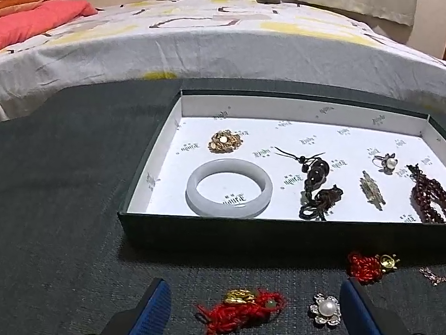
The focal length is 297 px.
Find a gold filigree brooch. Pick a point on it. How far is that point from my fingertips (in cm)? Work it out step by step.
Where the fingertips would meet: pixel (255, 286), depth: about 13.1 cm
Gold filigree brooch: pixel (225, 140), depth: about 28.4 cm
Ahead = object depth - fingertip depth = 28.4 - 13.1 = 15.3 cm
Right of the fingertips: about -3.0 cm
Down from the fingertips: about -10.1 cm
Straight-line distance = sqrt(ahead^2 + right^2 + down^2) = sqrt(15.3^2 + (-3.0)^2 + (-10.1)^2) = 18.6 cm
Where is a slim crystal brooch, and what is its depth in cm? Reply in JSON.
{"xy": [372, 190], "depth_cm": 24.9}
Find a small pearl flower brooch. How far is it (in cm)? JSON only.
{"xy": [324, 310], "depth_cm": 16.2}
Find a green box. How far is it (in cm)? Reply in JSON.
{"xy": [303, 234], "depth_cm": 17.9}
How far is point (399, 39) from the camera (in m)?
1.650
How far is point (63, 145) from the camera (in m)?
0.283
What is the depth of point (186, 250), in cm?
18.9
